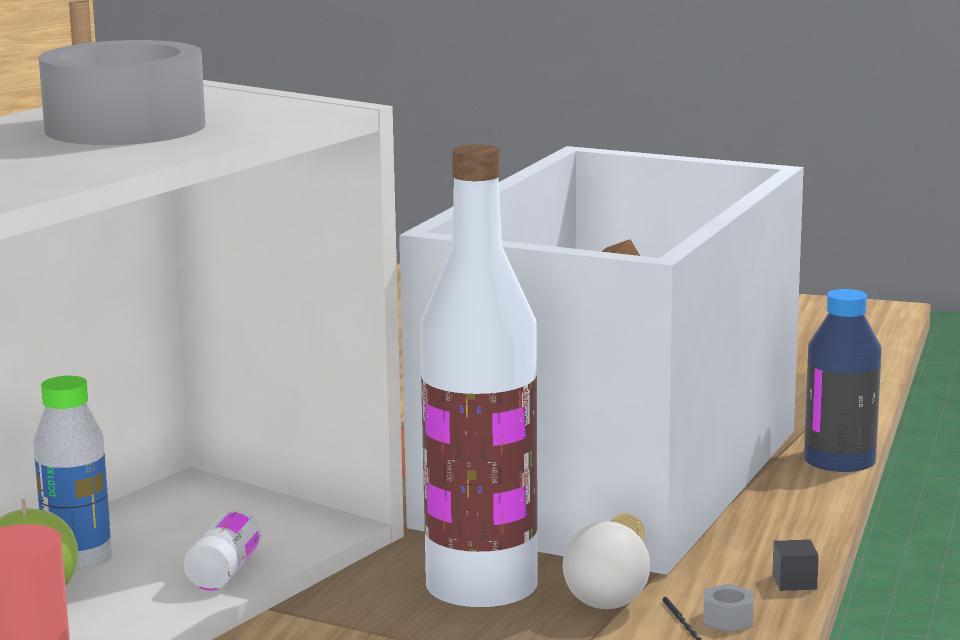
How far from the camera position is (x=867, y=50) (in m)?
3.935

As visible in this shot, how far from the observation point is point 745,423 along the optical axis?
4.945 ft

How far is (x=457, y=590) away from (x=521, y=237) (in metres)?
0.330

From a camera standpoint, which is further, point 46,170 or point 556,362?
point 556,362

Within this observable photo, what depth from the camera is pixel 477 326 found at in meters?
1.278

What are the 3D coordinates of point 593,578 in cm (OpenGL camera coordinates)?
(7.3, -16.7, -129.9)

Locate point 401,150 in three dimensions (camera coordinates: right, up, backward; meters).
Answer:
(-0.163, 0.352, -4.181)

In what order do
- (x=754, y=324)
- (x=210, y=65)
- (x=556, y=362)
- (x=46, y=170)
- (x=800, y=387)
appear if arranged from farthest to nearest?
(x=210, y=65) > (x=800, y=387) > (x=754, y=324) > (x=556, y=362) > (x=46, y=170)

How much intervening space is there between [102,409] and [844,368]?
1.824 ft

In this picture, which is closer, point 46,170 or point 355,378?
point 46,170

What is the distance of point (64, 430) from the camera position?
1.335m

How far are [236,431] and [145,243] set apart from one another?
0.157 metres

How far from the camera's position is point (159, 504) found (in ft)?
4.828

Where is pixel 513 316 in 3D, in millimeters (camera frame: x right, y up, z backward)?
(21, 2, -1287)

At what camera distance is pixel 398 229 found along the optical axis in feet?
13.893

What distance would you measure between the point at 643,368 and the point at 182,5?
3008mm

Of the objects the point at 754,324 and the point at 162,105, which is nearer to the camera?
the point at 162,105

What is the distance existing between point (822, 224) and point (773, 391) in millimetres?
2544

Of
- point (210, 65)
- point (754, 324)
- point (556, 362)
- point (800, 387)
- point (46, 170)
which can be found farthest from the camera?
point (210, 65)

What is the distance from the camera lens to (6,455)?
4.551 feet

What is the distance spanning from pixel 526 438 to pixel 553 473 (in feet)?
0.287

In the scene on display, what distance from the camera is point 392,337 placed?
4.574 ft

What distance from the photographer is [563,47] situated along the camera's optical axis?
4.050 m
